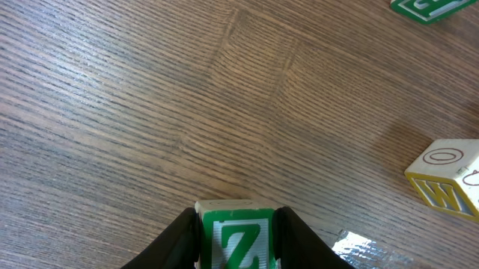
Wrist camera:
The planar move that aligns the end effector with the cream cube at pixel x=441, y=174 is 0.104 m right and 0.000 m up.
Along the gripper's pointing direction, the cream cube at pixel x=441, y=174 lies ahead of the fingertips by 0.031 m.
The scene depth at the green cube at pixel x=236, y=234 is 0.086 m.
